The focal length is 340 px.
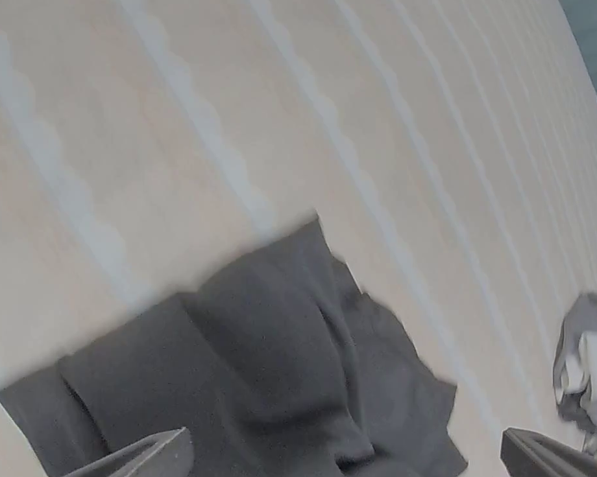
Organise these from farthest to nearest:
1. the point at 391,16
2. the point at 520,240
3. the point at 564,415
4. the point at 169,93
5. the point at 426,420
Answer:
1. the point at 564,415
2. the point at 520,240
3. the point at 391,16
4. the point at 426,420
5. the point at 169,93

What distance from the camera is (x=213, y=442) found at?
14.1 cm

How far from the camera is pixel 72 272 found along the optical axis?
0.137m

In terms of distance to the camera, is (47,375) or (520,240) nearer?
(47,375)

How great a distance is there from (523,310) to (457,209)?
171 mm

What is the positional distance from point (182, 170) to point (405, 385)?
0.633 ft

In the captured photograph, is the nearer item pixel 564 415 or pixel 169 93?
pixel 169 93

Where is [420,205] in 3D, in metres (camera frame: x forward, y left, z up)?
(0.253, -0.094, 0.027)

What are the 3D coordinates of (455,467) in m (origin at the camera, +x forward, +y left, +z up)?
(0.229, -0.131, -0.197)

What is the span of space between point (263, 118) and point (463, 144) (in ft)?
0.676

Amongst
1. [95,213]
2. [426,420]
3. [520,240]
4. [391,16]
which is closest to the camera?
[95,213]

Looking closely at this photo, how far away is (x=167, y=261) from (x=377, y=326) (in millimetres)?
126

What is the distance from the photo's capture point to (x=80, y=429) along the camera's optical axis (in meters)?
0.118

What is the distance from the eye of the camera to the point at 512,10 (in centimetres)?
44.5

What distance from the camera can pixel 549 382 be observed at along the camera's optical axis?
14.62 inches

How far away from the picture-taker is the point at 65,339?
13.1cm

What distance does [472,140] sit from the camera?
12.10 inches

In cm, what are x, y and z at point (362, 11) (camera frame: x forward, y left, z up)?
(24.7, -4.7, 18.8)

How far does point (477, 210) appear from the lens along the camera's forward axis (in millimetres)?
298

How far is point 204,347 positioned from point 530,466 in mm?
132

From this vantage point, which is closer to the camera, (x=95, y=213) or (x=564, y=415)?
(x=95, y=213)

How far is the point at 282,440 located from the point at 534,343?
1.179 feet

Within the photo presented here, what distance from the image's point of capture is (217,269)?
0.171m
